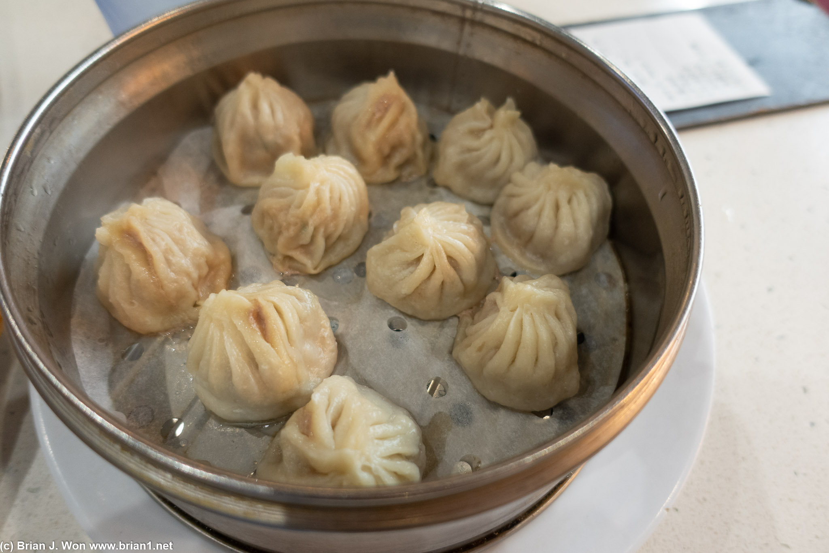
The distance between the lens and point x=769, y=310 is 301 millimeters.
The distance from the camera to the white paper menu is 393 millimeters.
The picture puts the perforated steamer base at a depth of 240 millimeters.
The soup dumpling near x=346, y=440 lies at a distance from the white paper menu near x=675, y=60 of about 320 millimeters.
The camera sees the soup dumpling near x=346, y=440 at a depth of 196 millimeters.
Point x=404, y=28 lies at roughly 286 millimeters from the camera.
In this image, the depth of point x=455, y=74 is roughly 297 millimeters.
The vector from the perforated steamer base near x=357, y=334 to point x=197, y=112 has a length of 131 millimeters.
